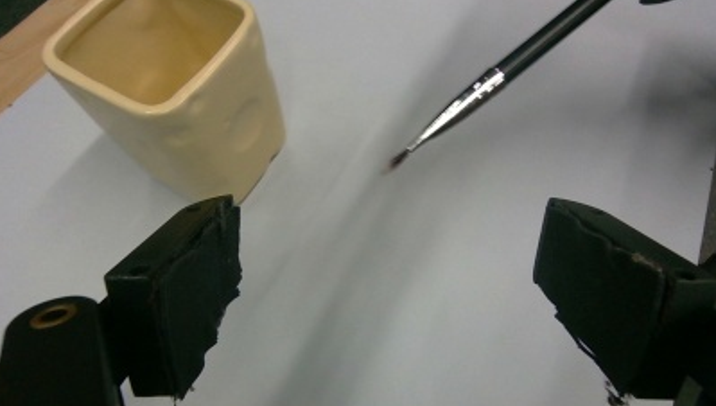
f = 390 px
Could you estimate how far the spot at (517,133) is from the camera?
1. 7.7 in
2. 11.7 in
2.
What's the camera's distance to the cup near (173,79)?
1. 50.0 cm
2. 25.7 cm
2.
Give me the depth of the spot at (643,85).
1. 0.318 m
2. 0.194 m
1.
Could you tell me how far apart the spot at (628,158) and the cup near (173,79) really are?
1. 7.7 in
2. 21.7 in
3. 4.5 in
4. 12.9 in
4.
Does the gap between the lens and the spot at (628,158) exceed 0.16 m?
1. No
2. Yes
2.
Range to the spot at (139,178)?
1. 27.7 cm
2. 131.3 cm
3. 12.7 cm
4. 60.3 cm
1.
